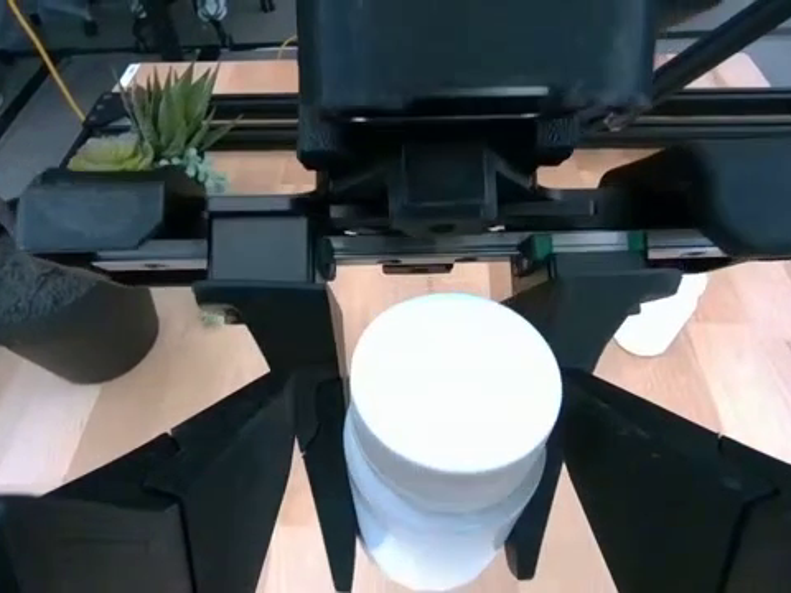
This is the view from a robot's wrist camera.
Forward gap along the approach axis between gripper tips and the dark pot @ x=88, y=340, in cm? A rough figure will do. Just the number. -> 20
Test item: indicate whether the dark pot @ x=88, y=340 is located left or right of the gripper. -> left
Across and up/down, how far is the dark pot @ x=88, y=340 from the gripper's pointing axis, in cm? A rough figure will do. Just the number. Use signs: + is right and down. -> -19, 8
